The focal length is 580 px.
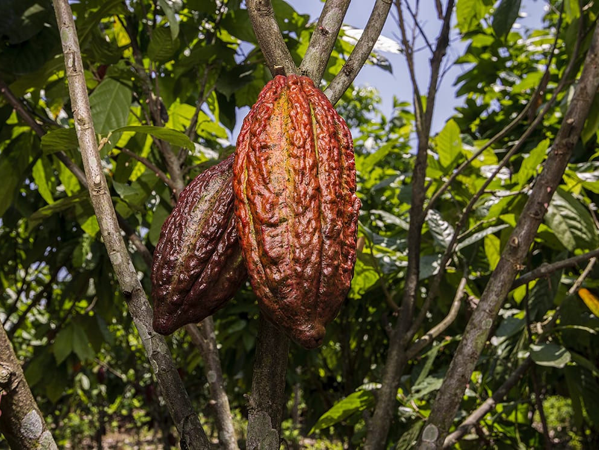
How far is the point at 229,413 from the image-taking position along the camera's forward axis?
1.06 meters

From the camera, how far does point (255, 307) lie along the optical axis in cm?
216

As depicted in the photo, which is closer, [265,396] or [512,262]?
[265,396]

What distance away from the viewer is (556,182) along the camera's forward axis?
1169mm

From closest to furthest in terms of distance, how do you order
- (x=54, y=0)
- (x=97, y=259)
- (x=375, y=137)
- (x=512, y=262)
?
(x=54, y=0) → (x=512, y=262) → (x=97, y=259) → (x=375, y=137)

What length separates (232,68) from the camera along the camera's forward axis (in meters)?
1.43

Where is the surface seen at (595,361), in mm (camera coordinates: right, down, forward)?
(1507, 695, 2985)

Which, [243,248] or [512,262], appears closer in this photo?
[243,248]

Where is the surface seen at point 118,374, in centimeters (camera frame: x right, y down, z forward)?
(-131, 108, 420)

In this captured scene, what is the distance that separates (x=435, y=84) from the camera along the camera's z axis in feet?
4.91

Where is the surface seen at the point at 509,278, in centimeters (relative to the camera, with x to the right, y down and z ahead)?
(40, 10, 111)

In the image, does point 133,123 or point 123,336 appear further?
point 123,336

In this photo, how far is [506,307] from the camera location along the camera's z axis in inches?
87.9

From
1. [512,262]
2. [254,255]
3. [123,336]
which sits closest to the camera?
[254,255]

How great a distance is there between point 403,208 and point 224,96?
1332 mm

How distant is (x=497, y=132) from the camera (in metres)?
2.62

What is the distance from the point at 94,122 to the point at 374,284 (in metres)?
0.86

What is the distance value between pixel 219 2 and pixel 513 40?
7.05ft

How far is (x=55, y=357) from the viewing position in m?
2.25

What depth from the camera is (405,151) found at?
8.93 ft

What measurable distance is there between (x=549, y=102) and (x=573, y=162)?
3.88ft

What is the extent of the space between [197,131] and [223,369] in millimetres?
1407

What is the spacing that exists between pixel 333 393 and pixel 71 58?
280 cm
